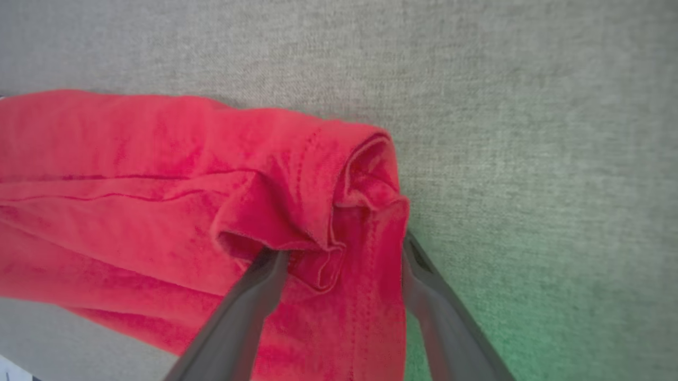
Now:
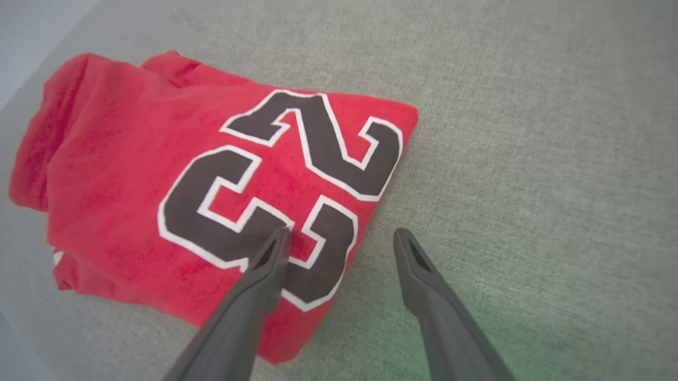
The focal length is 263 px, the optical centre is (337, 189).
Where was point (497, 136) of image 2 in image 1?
[277, 36]
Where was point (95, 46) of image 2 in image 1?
out of view
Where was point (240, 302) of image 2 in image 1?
on the gripper
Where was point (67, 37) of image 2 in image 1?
out of view
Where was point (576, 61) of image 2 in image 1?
out of view
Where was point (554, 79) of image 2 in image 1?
out of view
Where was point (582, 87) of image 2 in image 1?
out of view
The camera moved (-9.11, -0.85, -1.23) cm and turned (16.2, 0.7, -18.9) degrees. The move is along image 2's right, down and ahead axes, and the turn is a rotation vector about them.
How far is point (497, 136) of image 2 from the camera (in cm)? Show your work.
Match in image 1: (277, 36)
Lens distortion: small
With the camera's turn undone = (277, 36) rotated by (-16.2, -0.7, 18.9) degrees = (316, 112)
Parallax in x = 316 - 497 = -181 px
Pixels from centre = 316 - 337 = -21 px
Depth = (focal length * move right - pixels from centre * move ahead) / parallax = (263 * (-9.11) - (-21) * (-1.23)) / (-181) = (-2395.93 - 25.83) / (-181) = -2421.76 / (-181) = 13.4 cm
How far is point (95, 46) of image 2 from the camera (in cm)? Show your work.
Match in image 1: out of view, so can't triangulate
Depth by eye: about 30.5 cm
